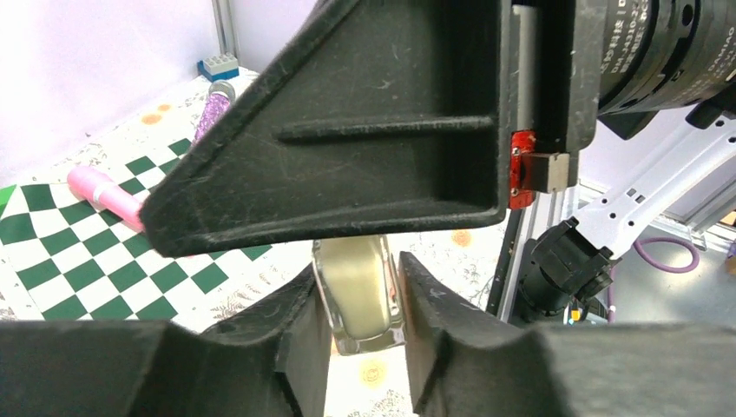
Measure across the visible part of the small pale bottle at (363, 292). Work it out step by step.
True span ~ 2.0 cm
Opposite edges: (323, 299), (396, 287)
Apparent span = sqrt((396 - 323)**2 + (299 - 287)**2) = 74 px
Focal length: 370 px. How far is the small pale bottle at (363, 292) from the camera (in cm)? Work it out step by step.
Distance = focal length * true span / apparent span = 370 * 2.0 / 74 = 10.0 cm
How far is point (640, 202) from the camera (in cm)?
38.9
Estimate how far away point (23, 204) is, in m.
0.50
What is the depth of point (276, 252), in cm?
54.0
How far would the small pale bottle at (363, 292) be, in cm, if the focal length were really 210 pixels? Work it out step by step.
Distance = focal length * true span / apparent span = 210 * 2.0 / 74 = 5.7 cm
